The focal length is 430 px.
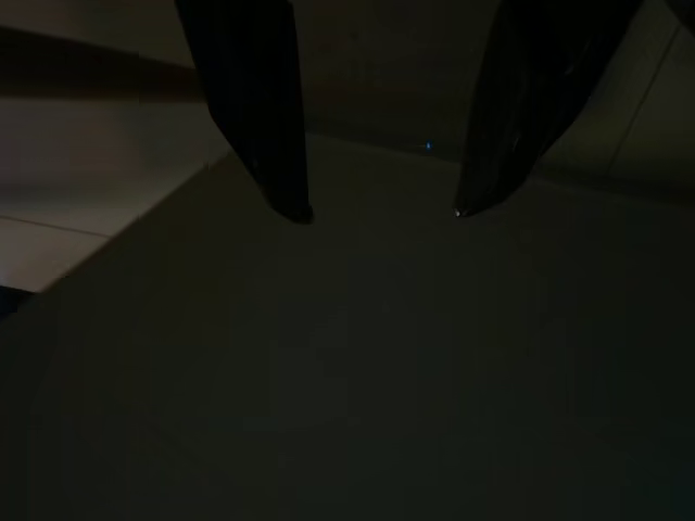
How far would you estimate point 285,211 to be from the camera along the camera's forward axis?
0.100 meters

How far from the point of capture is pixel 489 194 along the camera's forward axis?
0.306ft

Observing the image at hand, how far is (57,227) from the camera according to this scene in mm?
831

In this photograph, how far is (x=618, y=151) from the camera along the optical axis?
2.334 ft

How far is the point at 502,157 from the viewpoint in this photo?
84 millimetres

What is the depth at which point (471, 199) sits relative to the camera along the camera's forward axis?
0.100m
